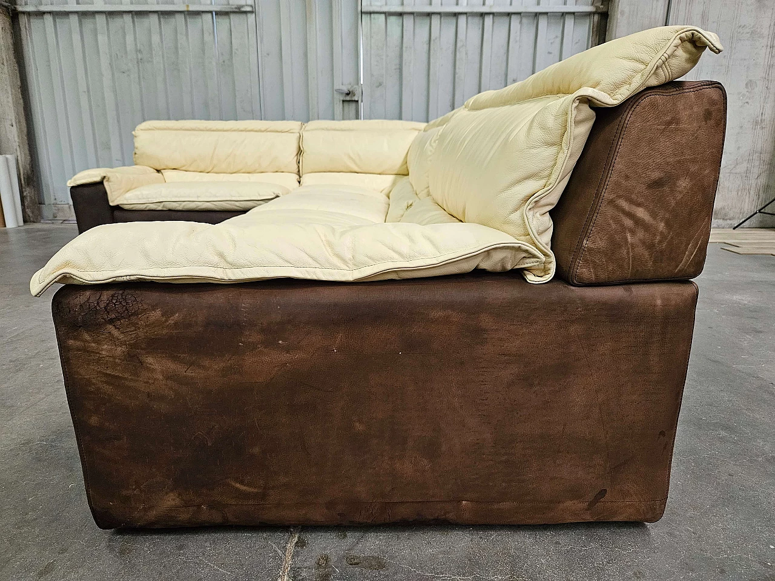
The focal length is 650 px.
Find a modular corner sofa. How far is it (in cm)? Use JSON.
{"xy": [403, 343], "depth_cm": 95.6}
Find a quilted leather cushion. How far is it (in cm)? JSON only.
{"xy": [286, 244], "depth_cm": 95.0}
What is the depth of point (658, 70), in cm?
87.7
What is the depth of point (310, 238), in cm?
96.0
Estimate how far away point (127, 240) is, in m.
0.948
